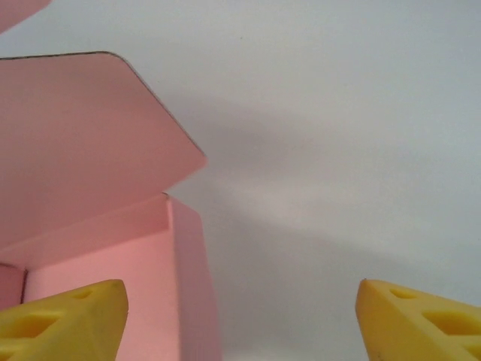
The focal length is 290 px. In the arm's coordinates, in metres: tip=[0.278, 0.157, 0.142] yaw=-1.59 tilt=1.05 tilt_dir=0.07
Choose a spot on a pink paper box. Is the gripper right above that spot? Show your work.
Pink paper box: at (92, 150)
Going straight down, the gripper lands at: (272, 336)
Gap right in the picture ~ -0.066 m
Gap up in the picture ~ 0.061 m
Picture right, in the arm's axes = (cos(yaw), sin(yaw)) = (cos(-1.59), sin(-1.59)) = (-0.019, -1.000)
Picture up, in the arm's axes = (-sin(yaw), cos(yaw)) = (1.000, -0.019)
Move = gap right * picture right + gap up * picture up = -0.066 * (-0.019, -1.000) + 0.061 * (1.000, -0.019) = (0.062, 0.065) m
New position = tip + move = (0.278, 0.157) + (0.062, 0.065) = (0.340, 0.222) m
Length of the move = sqrt(0.062**2 + 0.065**2) = 0.090 m
Lined up (within 0.02 m)? 0.090 >= 0.02, so no
